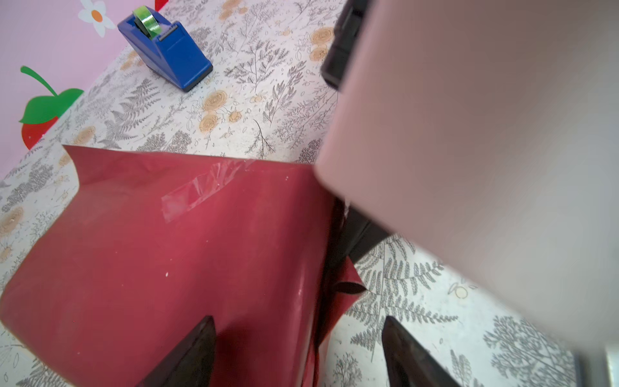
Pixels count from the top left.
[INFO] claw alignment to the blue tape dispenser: 7.0 inches left and 5.1 inches up
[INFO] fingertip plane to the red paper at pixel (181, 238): 1.9 inches
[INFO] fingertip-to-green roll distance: 17.4 inches
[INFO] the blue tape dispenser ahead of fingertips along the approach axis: 11.8 inches
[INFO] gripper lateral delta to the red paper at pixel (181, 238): 2.8 inches left
